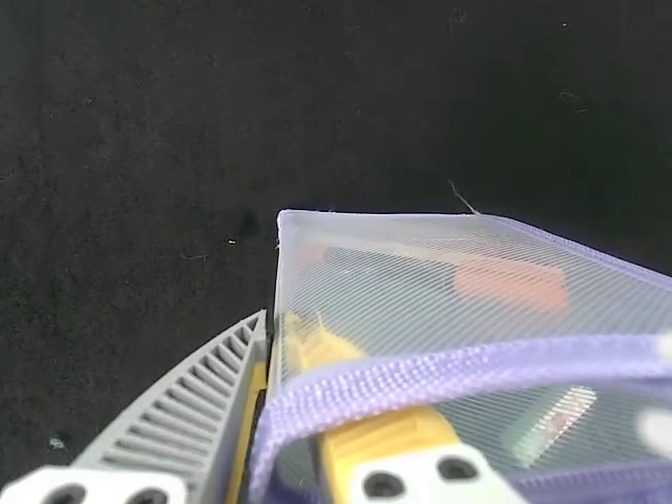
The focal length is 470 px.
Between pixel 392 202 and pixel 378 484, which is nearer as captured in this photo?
pixel 378 484

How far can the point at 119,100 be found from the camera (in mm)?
293

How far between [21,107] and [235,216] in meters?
0.15

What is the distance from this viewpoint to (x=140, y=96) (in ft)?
0.96

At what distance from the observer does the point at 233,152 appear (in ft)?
0.96

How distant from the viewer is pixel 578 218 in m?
0.29

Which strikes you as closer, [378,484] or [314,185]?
[378,484]

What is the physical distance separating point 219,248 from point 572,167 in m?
0.22

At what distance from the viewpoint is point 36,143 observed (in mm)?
291

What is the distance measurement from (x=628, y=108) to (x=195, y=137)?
0.27 meters

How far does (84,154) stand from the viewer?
0.29 m

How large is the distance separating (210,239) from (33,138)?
0.413 ft

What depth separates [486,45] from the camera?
0.990 ft

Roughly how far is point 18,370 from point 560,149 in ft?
1.16

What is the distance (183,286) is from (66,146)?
111 millimetres

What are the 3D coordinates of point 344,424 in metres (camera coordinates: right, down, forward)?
(0.002, 0.032, 0.089)

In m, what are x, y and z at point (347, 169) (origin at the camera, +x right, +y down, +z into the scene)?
(0.007, -0.050, 0.294)

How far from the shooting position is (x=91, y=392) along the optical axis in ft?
0.92

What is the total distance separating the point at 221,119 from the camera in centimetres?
29.5

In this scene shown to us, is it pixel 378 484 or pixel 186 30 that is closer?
pixel 378 484

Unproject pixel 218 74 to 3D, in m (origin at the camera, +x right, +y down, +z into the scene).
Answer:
(-0.073, -0.110, 0.298)
